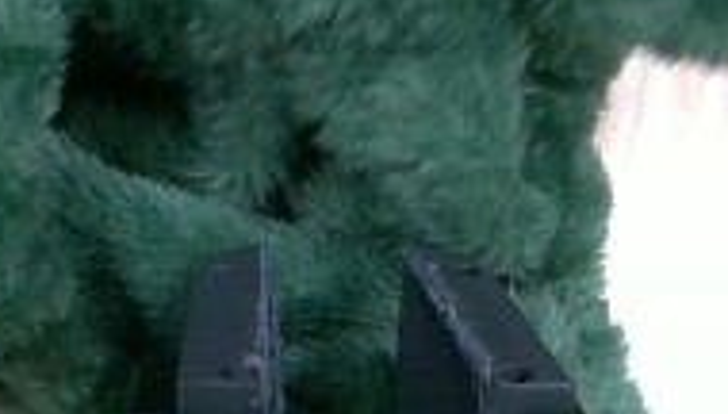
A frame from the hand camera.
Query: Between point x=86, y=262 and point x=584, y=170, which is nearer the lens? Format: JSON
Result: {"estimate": "point x=86, y=262"}
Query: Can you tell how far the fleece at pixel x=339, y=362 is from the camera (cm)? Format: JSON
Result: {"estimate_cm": 9.9}
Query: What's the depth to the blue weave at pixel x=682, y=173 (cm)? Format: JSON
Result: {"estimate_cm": null}
